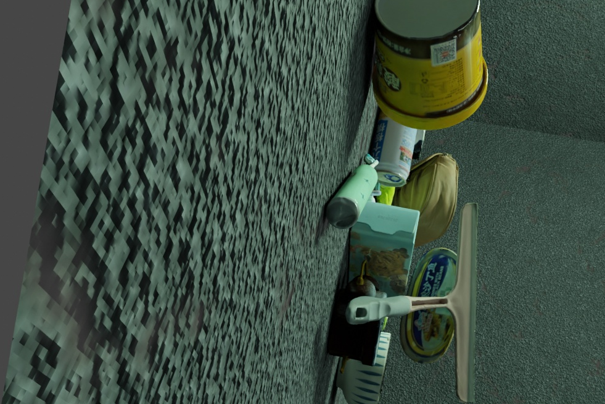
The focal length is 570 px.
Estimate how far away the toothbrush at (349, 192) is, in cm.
53.5
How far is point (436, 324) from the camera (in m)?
0.71
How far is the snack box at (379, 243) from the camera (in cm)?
70.7
